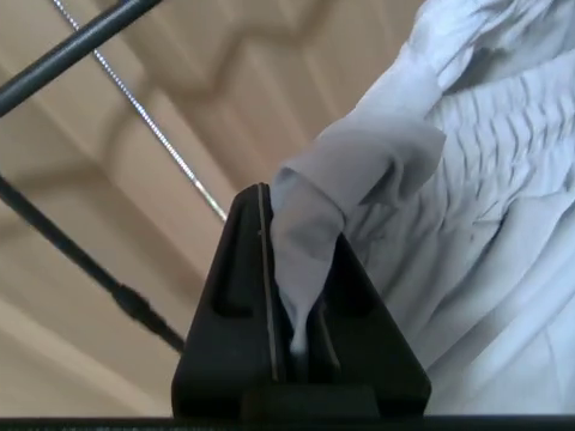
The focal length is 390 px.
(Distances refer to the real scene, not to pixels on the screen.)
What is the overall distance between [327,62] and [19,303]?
682 mm

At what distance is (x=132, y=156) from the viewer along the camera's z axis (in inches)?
24.42

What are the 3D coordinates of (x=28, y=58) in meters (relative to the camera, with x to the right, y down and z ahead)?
(-0.342, -0.209, 0.484)

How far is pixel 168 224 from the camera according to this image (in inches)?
28.74

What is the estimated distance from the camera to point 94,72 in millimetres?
523

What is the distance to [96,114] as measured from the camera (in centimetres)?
56.6

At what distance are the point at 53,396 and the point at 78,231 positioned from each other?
0.47 metres

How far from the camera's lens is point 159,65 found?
1.808 ft

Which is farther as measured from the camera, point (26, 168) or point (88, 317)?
point (88, 317)

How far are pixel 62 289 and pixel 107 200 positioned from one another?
196 millimetres

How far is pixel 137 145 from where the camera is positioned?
1.986 feet

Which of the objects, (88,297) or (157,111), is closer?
(157,111)

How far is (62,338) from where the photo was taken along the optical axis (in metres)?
0.72

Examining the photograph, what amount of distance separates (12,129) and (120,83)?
18.0 cm

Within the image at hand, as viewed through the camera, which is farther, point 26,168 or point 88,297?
point 88,297

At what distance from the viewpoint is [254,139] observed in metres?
0.70

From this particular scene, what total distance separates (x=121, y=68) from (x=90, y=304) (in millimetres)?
465

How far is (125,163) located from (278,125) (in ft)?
0.87

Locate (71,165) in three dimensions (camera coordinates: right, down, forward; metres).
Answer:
(-0.354, -0.082, 0.610)

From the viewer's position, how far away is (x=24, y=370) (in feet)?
2.54

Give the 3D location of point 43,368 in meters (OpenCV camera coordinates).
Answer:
(-0.525, 0.330, 0.795)
